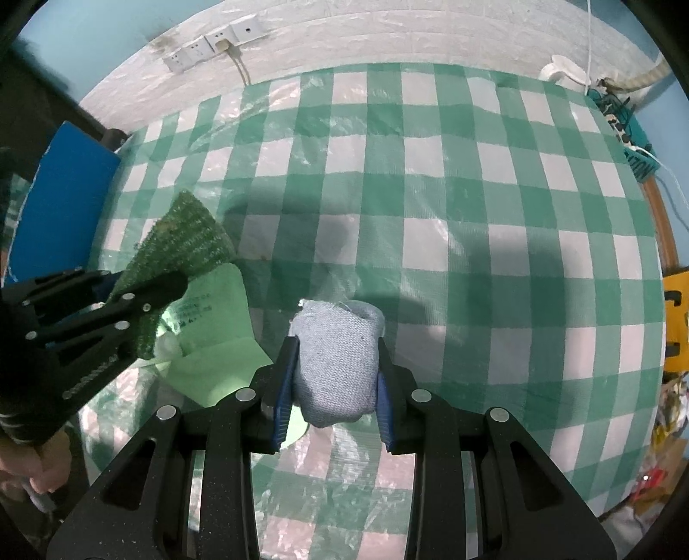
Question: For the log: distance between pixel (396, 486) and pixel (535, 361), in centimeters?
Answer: 11.5 centimeters

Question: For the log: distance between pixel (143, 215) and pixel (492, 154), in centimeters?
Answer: 31.4 centimeters

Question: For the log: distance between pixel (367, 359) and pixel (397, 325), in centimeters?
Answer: 6.6 centimeters

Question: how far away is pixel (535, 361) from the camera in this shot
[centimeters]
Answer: 12.6 centimeters

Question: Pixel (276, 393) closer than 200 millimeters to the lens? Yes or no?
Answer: yes

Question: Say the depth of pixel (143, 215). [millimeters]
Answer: 210 millimeters

